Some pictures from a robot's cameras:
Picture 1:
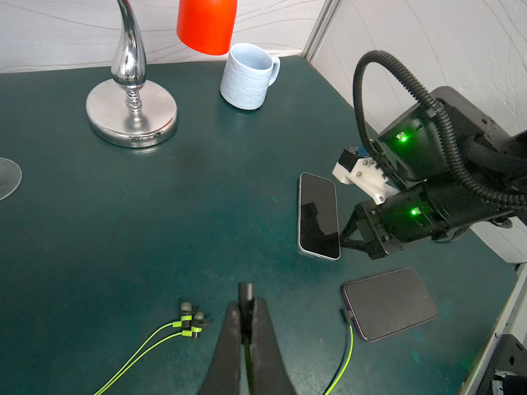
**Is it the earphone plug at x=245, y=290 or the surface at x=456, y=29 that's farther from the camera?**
surface at x=456, y=29

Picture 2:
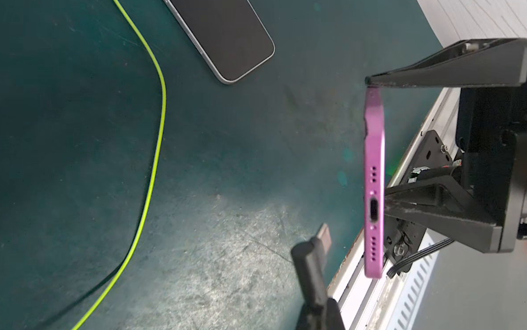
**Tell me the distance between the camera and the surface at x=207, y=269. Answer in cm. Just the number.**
25.9

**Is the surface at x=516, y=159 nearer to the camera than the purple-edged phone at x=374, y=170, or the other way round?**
purple-edged phone at x=374, y=170

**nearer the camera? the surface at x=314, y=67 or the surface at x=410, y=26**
surface at x=314, y=67

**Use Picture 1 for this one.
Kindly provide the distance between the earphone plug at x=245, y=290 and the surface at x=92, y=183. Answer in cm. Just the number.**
31.3

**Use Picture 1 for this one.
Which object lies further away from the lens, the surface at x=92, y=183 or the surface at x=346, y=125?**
surface at x=346, y=125

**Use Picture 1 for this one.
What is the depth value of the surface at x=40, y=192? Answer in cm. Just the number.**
26.3

